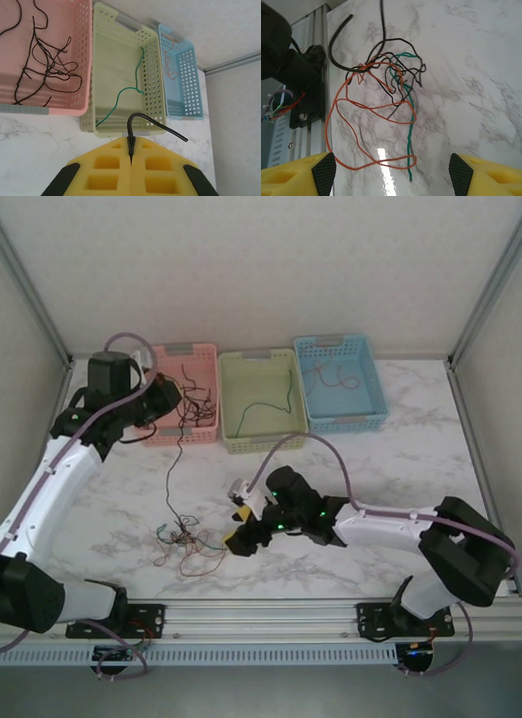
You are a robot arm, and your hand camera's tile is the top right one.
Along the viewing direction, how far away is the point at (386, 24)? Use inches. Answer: ~12.9 inches
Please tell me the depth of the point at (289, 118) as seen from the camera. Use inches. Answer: ~11.9 inches
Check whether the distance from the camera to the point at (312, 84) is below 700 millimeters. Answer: yes
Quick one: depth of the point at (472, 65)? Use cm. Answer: ~21.2 centimeters
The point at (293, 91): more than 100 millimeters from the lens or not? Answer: yes
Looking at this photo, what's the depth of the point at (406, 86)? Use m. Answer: ~0.235 meters
